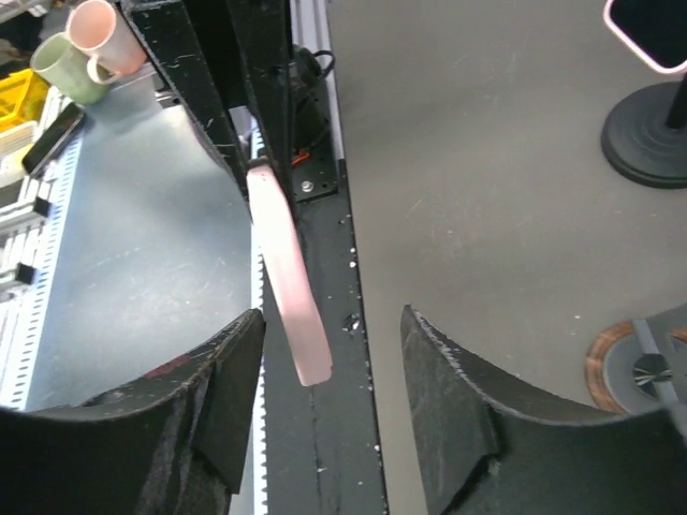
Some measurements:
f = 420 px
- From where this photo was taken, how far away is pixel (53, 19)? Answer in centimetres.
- 105.1 centimetres
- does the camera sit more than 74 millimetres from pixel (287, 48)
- Yes
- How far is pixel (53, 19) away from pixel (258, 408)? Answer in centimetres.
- 117.4 centimetres
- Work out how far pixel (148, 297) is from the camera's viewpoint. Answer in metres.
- 0.538 metres
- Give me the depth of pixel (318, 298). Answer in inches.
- 18.0 inches
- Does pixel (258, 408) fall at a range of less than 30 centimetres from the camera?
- No
